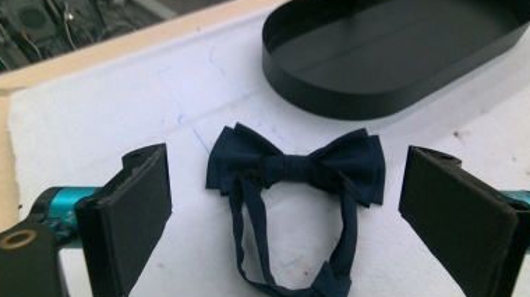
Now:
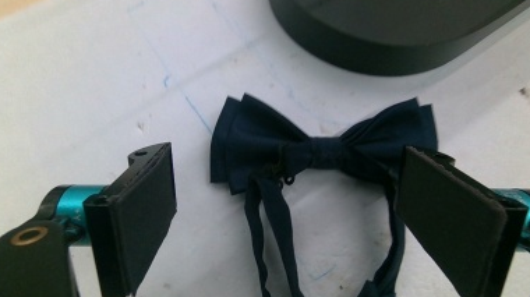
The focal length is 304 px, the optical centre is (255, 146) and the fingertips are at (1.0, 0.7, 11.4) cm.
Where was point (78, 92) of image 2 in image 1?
[113, 123]
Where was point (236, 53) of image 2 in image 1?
[235, 102]
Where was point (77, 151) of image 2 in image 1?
[105, 163]
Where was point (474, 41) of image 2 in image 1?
[416, 98]
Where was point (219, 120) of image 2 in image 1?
[216, 142]
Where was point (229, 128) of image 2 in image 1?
[223, 147]
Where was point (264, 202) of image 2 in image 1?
[245, 201]
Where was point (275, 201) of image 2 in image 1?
[254, 198]
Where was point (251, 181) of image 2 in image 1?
[236, 179]
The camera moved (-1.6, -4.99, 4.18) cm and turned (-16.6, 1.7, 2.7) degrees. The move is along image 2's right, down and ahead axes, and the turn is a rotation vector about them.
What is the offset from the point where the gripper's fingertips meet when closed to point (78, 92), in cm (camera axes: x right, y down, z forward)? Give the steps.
In image 1: (113, 123)
Lens distortion: small
Corrected for the turn = (113, 123) rotated by (16.6, -1.7, -2.7) degrees = (89, 36)
Parallax in y = 36 - 92 = -56 px
Pixels from centre = 36 - 146 = -110 px
Depth = (focal length × move down - pixels from centre × move ahead) / parallax = (304 × (-4.99) - (-110) × 4.18) / (-56) = (-1516.96 - (-459.8)) / (-56) = -1057.16 / (-56) = 18.9 cm
Right of the camera = (x - centre x) × depth / focal length = (78 - 255) × 18.9 / 304 = -11.0 cm
Down from the camera = (y - centre y) × depth / focal length = (92 - 146) × 18.9 / 304 = -3.4 cm
From the fingertips = (right, down, depth) - fingertips = (-11.0, -3.4, 18.9) - (1.0, 0.7, 11.4) = (-12.0, -4.1, 7.5) cm
Is that point where the fingertips would close? no
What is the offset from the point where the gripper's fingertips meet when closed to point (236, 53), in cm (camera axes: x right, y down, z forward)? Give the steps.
In image 1: (235, 102)
Lens distortion: small
Corrected for the turn = (235, 102) rotated by (16.6, -1.7, -2.7) degrees = (219, 6)
Parallax in y = 6 - 53 = -47 px
Pixels from centre = 6 - 146 = -140 px
Depth = (focal length × move down - pixels from centre × move ahead) / parallax = (304 × (-4.99) - (-140) × 4.18) / (-47) = (-1516.96 - (-585.2)) / (-47) = -931.76 / (-47) = 19.8 cm
Right of the camera = (x - centre x) × depth / focal length = (236 - 255) × 19.8 / 304 = -1.2 cm
Down from the camera = (y - centre y) × depth / focal length = (53 - 146) × 19.8 / 304 = -6.1 cm
From the fingertips = (right, down, depth) - fingertips = (-1.2, -6.1, 19.8) - (1.0, 0.7, 11.4) = (-2.2, -6.8, 8.4) cm
Is that point where the fingertips would close? no
